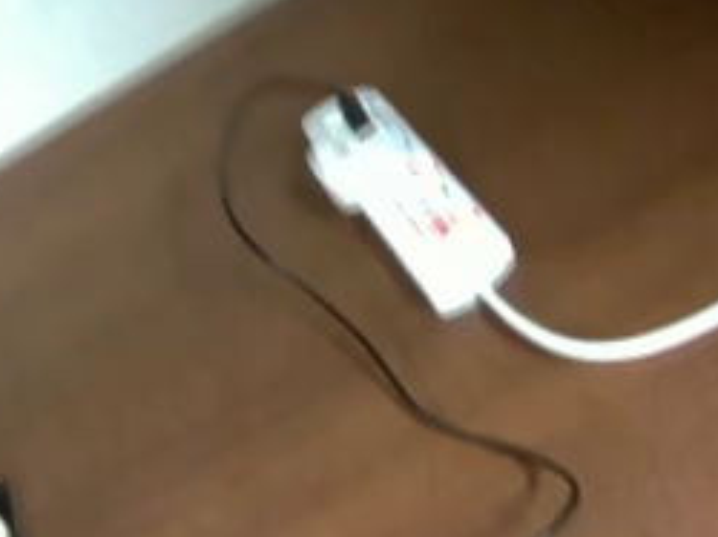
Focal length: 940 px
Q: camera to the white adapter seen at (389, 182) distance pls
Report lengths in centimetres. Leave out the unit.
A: 66.3
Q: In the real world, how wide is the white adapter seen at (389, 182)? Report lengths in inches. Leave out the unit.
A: 2.5
